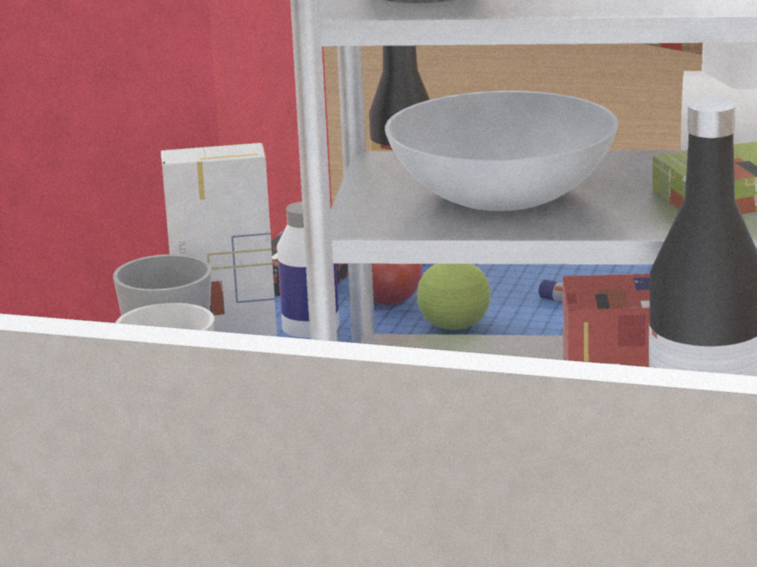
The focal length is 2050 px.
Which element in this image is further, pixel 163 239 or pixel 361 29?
pixel 163 239

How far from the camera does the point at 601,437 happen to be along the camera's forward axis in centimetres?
104.0

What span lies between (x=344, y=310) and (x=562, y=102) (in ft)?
1.064

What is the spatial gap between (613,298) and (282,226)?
141.1 cm

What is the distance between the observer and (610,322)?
5.039 feet

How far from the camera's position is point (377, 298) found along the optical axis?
1.784 m

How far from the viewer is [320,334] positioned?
4.835ft

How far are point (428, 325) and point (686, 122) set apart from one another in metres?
0.279

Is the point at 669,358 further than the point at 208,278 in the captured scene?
No

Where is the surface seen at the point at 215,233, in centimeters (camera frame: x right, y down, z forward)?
(-13.2, -4.0, 166.1)

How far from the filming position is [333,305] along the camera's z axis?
1.470 metres

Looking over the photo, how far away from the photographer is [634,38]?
1375 millimetres

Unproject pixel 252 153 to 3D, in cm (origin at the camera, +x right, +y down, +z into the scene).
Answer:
(-10.1, -10.5, 165.1)

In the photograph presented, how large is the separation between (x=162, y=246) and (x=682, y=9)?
1.452 metres

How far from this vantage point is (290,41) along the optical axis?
114.18 inches

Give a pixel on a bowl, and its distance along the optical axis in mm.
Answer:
(502, 139), 1585 mm

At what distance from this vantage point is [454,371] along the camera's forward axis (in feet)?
3.446

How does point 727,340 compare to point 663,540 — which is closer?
point 663,540
